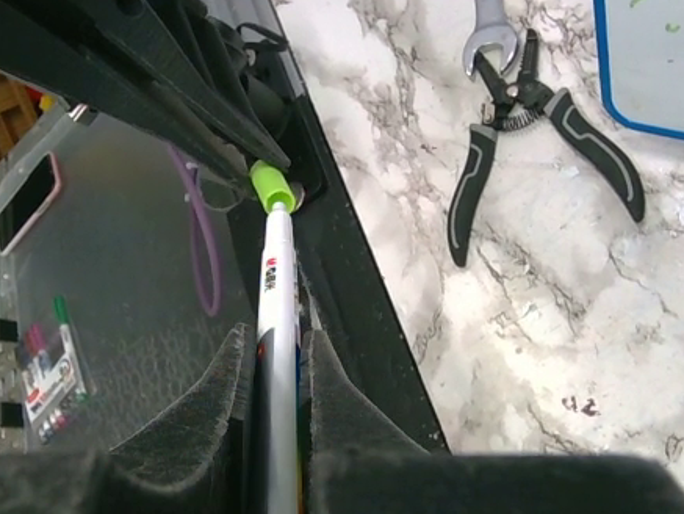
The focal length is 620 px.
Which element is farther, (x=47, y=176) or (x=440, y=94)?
(x=47, y=176)

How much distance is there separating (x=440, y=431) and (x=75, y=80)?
0.318 meters

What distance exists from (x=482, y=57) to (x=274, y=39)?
0.734 feet

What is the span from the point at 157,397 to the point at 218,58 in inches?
16.58

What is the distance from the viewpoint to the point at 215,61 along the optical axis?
0.252 m

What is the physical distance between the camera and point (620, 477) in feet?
0.113

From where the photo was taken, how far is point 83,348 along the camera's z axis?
68.0cm

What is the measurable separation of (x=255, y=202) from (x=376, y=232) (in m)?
0.142

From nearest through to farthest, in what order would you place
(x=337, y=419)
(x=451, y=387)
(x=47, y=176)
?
(x=337, y=419)
(x=451, y=387)
(x=47, y=176)

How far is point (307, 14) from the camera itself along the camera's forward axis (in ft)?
1.971

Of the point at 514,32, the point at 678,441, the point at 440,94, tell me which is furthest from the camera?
the point at 440,94

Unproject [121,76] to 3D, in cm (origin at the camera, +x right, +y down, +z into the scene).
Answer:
(-7.8, -6.4, 21.2)

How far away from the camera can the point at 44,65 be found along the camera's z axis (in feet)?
0.659

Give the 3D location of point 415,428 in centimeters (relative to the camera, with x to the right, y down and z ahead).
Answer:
(5.1, 11.9, 42.7)

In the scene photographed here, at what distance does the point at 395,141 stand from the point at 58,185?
51.4 cm

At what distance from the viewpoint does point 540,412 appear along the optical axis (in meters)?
0.381

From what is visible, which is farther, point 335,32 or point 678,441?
point 335,32

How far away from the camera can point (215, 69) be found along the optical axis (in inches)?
9.87

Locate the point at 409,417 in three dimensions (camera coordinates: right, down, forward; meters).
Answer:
(0.047, 0.112, 0.432)

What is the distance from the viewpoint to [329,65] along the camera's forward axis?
0.565m

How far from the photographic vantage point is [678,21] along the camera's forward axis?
0.301m

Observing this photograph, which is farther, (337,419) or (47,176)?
(47,176)

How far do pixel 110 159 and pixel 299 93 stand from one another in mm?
300
